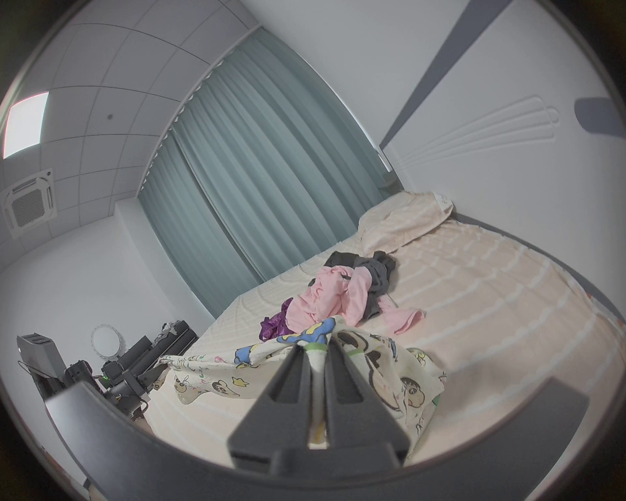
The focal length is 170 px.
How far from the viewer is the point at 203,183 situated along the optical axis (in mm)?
1740

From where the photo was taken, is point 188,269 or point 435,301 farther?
point 188,269

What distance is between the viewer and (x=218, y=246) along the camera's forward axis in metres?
1.994

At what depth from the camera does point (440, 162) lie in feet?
1.443

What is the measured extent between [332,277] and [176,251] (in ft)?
9.481

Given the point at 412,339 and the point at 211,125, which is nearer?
the point at 412,339

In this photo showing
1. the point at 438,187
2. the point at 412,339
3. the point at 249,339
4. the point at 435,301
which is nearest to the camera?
the point at 412,339

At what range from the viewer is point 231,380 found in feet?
0.483

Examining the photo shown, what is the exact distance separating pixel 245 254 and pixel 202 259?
80.9cm

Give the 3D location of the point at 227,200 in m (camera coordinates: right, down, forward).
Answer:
(-0.964, -0.565, 1.745)

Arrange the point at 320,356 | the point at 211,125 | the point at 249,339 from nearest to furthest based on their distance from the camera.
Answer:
1. the point at 320,356
2. the point at 249,339
3. the point at 211,125

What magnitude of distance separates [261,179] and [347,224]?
959mm

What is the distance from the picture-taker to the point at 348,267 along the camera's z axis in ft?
1.806

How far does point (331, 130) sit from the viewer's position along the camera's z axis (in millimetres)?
1317

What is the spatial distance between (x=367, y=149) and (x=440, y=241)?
47.41 inches

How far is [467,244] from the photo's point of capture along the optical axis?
389mm

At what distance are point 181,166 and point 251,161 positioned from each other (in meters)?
1.148

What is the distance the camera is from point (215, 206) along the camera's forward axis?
1807 mm

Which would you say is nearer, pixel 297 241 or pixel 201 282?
pixel 297 241

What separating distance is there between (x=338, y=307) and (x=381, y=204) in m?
0.889

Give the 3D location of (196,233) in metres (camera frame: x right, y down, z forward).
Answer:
(-1.588, -0.242, 2.023)

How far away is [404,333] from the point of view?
318 millimetres

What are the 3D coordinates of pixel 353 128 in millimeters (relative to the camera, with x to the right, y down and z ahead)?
(362, -1082, 1272)
